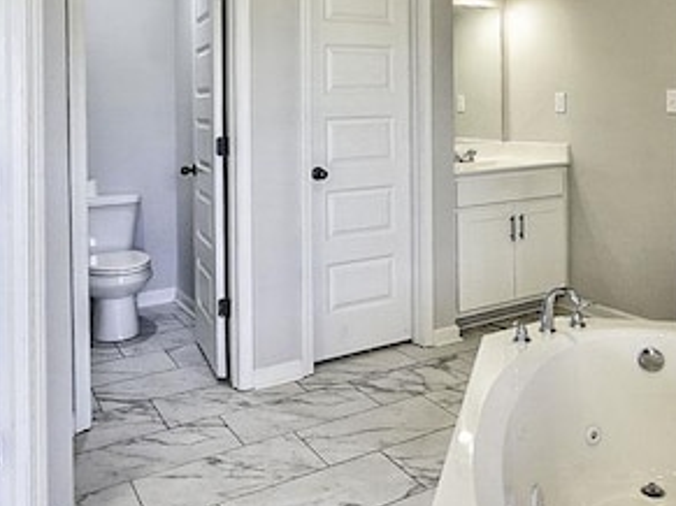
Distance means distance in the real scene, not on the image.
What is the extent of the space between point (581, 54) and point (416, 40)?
1078mm

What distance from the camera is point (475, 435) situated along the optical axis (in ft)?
5.74

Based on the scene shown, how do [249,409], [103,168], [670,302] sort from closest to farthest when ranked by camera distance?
[249,409] < [670,302] < [103,168]

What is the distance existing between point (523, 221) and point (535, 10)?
133 cm

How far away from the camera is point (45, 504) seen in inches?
92.5

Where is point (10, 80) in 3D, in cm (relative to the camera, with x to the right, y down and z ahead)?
(-81, -43, 227)

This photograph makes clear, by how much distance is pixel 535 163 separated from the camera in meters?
4.86

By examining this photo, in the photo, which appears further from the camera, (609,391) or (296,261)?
(296,261)

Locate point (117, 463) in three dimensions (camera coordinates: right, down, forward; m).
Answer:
(-0.78, 0.75, 3.13)

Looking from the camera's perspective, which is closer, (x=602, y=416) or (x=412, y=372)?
(x=602, y=416)

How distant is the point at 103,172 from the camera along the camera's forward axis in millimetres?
5771

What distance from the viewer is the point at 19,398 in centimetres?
232

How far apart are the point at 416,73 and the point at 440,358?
147 centimetres

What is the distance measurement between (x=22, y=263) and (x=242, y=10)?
6.43ft

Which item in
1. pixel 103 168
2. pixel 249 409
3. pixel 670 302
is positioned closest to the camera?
pixel 249 409

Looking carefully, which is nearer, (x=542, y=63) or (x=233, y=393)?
(x=233, y=393)

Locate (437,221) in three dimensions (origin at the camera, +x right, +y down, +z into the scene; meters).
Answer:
(0.54, -0.16, 4.48)

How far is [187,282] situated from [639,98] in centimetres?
294

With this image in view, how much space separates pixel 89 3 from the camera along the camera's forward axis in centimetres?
561

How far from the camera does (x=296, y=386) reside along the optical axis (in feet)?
13.0

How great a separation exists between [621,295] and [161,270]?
3.06 meters

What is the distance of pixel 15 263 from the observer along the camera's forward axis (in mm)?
2304

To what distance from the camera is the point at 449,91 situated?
4.46 metres
